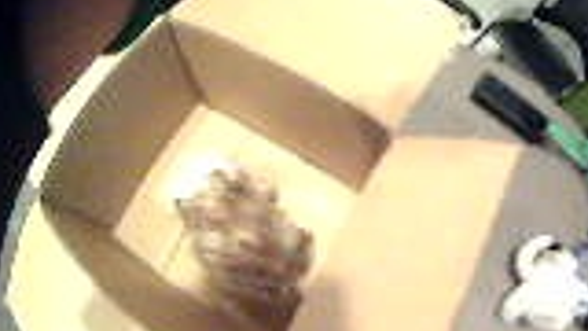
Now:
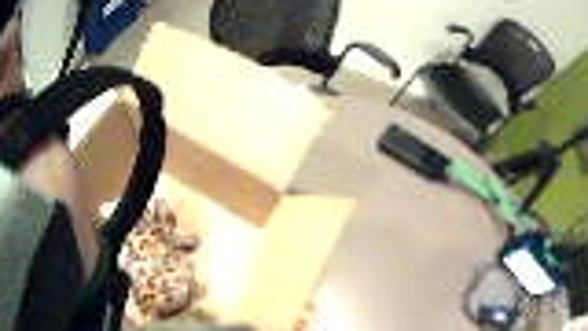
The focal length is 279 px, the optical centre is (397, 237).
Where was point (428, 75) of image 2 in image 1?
[499, 31]
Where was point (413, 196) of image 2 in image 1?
[510, 157]
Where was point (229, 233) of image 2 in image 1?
[305, 186]
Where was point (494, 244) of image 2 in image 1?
[586, 219]
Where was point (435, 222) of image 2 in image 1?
[533, 188]
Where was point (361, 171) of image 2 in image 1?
[456, 122]
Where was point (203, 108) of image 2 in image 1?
[289, 22]
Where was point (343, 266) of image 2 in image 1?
hidden
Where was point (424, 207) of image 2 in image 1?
[522, 170]
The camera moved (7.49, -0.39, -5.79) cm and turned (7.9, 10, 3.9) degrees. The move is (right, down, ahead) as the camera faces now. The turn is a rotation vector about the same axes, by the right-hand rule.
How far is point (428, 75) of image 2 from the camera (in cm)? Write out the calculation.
Match in image 1: (499, 31)
Lens distortion: too large to triangulate
Depth ≈ 135.6 cm
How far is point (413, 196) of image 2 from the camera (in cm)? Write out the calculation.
Match in image 1: (510, 157)
Lens distortion: too large to triangulate
Depth ≈ 55.6 cm
